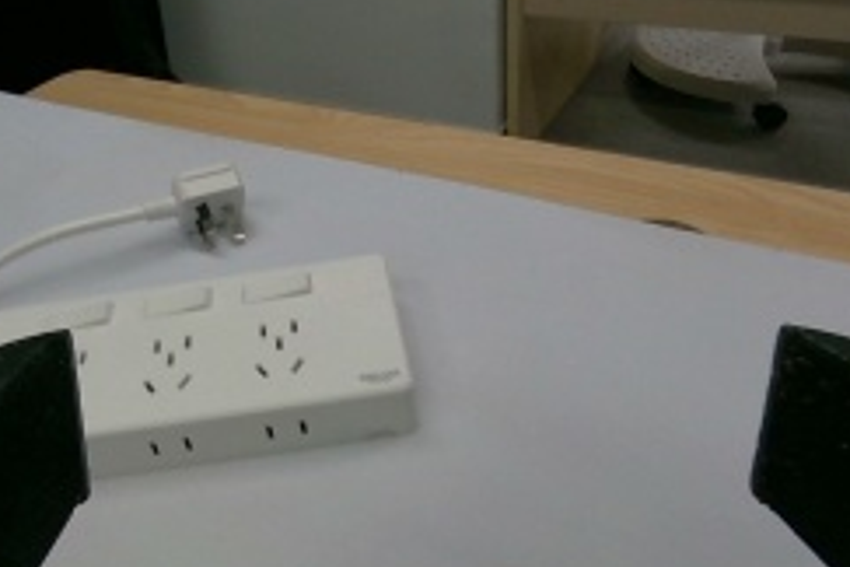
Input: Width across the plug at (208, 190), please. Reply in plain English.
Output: I'd put it at 3.6 cm.
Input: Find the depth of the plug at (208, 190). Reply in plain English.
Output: Looks like 39.1 cm.
